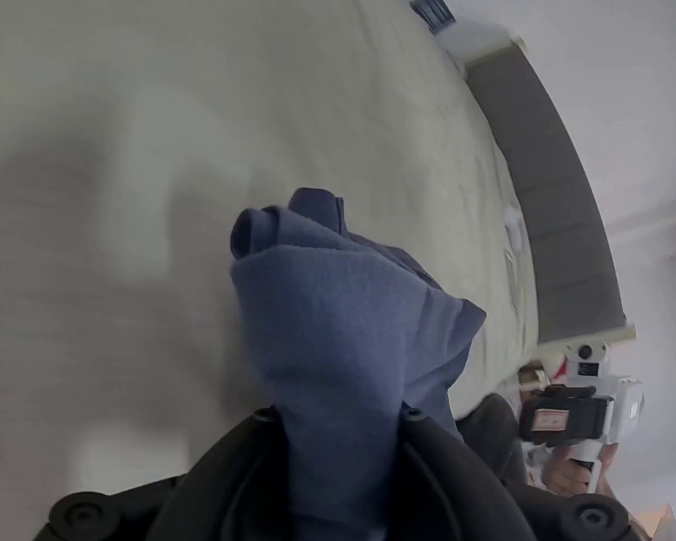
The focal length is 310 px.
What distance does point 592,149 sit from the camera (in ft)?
4.439

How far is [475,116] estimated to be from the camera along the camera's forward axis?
0.784 meters

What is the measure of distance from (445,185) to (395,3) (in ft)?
1.682

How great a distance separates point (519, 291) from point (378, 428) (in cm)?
79.6

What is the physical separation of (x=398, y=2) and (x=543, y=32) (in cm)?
89.5

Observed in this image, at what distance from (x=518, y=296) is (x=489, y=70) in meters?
0.929

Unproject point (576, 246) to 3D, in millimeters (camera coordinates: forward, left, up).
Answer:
(761, -727, 67)

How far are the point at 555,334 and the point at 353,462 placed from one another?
0.960m

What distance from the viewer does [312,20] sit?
0.225m

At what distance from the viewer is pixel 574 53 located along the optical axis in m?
0.960

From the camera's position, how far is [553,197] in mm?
821

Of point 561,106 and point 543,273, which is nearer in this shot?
point 543,273

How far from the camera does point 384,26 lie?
1.252 feet

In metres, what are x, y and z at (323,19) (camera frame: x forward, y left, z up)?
(0.242, 0.014, 0.250)

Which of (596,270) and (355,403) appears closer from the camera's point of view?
(355,403)

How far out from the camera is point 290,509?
81 mm

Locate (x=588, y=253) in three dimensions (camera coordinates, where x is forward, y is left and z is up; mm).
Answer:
(734, -753, 44)

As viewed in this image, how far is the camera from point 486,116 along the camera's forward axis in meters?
0.982

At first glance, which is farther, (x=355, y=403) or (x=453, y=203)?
(x=453, y=203)

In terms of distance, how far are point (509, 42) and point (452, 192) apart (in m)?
1.141

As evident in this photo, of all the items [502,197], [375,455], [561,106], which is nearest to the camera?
[375,455]

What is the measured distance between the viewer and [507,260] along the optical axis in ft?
2.150

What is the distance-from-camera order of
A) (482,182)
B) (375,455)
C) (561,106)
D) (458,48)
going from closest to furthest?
(375,455) → (482,182) → (458,48) → (561,106)
